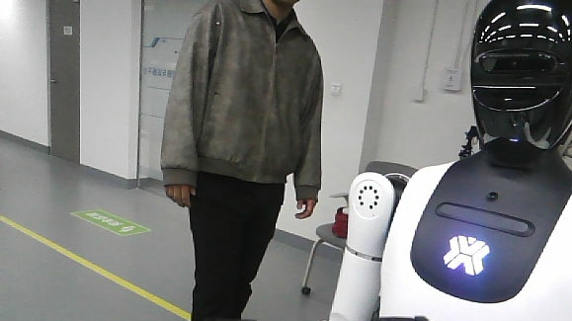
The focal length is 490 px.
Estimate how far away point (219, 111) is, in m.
1.693
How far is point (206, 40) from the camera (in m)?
1.609
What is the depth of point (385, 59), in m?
3.543
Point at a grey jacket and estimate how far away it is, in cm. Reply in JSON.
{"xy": [242, 119], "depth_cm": 172.2}
